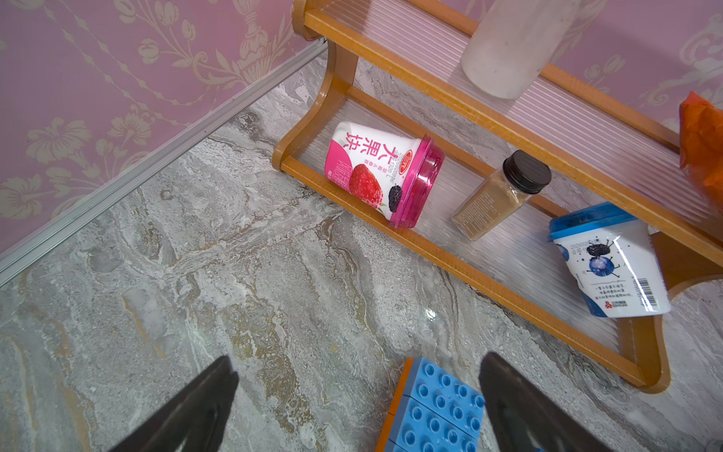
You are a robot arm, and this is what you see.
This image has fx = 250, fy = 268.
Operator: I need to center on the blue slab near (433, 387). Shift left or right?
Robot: right
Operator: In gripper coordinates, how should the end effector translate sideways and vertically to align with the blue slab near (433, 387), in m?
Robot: right 0.063 / down 0.125
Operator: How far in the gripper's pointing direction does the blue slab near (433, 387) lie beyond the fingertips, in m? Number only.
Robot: 0.070
